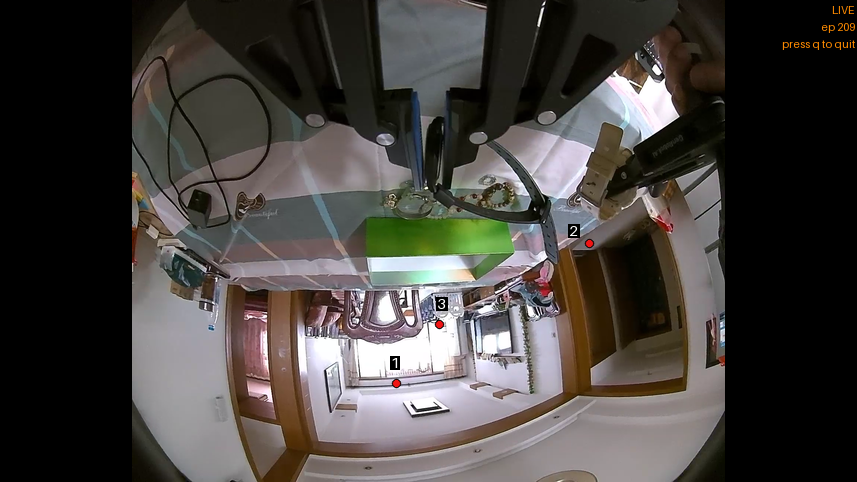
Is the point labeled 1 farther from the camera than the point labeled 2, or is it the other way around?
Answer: the point labeled 1
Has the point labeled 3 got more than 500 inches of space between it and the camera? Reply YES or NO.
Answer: NO
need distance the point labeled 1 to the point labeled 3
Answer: around 79.2 inches
